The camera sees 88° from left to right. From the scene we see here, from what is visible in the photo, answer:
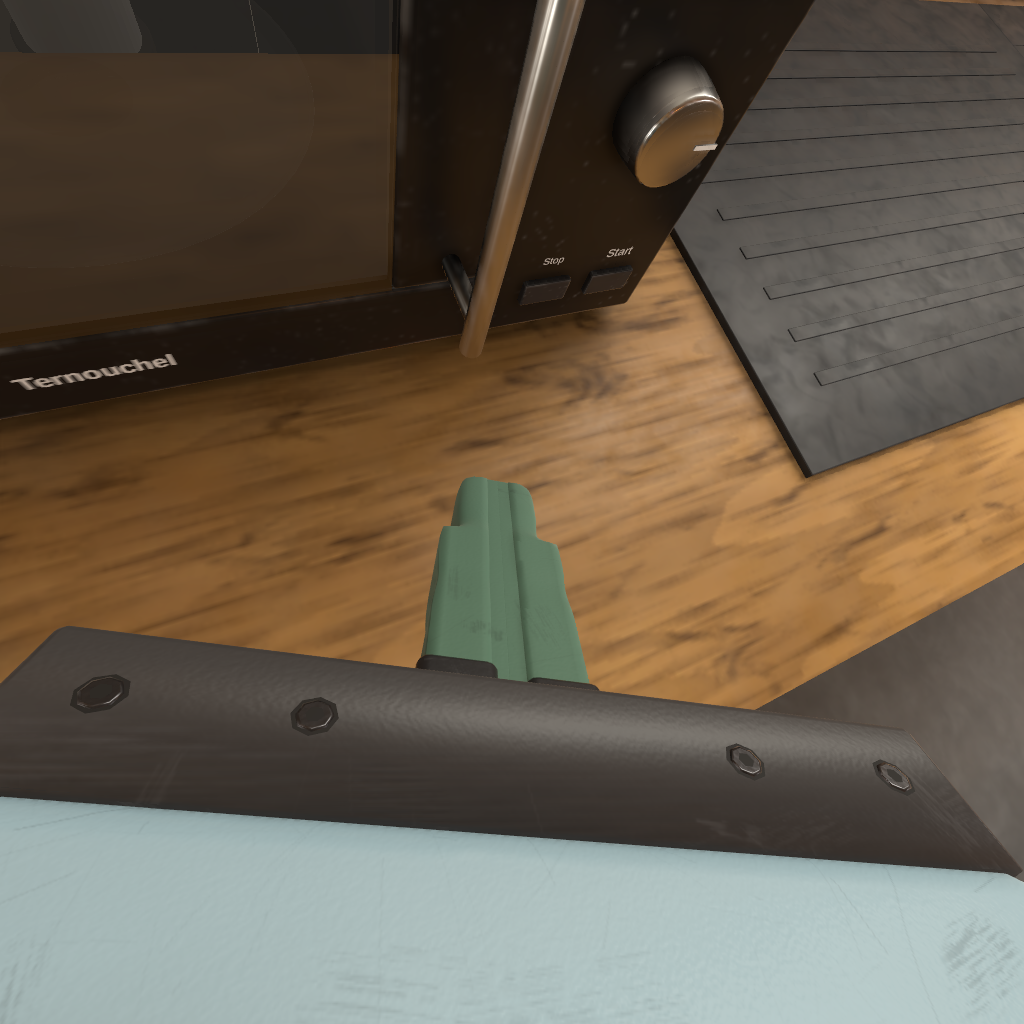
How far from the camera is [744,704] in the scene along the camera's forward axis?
30.3cm

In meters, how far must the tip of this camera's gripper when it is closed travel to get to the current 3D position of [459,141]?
0.152

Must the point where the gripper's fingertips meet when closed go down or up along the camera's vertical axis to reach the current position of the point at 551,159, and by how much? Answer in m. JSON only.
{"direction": "up", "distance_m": 0.152}

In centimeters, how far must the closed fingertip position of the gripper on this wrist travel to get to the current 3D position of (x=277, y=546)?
16.7

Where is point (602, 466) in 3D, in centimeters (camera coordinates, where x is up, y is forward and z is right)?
(2.9, 33.4, 5.8)

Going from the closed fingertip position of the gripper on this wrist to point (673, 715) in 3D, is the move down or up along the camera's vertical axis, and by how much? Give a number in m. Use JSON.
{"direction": "down", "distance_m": 0.027}

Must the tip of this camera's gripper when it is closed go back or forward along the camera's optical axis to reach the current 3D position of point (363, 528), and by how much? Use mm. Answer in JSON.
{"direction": "forward", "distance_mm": 133}

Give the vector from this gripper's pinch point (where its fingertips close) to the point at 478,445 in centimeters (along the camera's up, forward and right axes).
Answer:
(4.0, 16.5, -1.4)

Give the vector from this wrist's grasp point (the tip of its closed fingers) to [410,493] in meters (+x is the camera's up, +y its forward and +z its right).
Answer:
(0.010, 0.145, -0.051)

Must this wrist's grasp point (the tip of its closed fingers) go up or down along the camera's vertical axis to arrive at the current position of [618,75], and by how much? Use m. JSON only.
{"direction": "up", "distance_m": 0.168}

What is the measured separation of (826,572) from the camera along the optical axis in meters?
0.347

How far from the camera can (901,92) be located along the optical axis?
0.571 metres

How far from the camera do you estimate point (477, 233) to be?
0.251 metres

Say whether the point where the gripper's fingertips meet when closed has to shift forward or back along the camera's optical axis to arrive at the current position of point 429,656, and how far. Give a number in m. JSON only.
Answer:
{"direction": "back", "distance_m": 0.073}

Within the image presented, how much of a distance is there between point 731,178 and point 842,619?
1.221ft

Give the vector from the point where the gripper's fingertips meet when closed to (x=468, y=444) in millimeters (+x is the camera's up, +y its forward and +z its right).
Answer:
(40, 164, -20)

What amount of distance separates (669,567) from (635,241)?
0.192m

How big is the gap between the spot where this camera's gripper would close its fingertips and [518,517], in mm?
24

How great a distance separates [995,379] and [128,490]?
63.8cm

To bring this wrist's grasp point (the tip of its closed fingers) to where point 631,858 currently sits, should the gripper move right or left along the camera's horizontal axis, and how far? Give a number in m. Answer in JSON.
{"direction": "right", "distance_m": 0.018}
